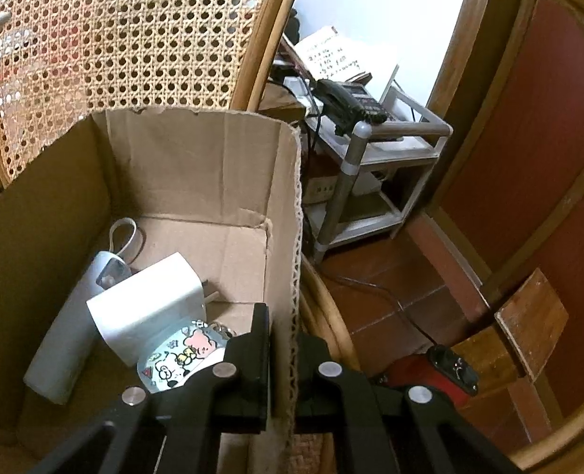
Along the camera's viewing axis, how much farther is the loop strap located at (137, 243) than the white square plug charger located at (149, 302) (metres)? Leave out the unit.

0.080

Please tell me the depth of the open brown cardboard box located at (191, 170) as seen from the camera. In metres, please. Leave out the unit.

0.212

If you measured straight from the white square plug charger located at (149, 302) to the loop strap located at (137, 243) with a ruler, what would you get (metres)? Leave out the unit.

0.100

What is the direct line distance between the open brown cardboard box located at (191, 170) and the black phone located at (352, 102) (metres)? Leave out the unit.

0.462

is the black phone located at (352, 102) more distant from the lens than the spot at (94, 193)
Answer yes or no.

yes

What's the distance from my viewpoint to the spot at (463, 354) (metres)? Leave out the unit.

0.576

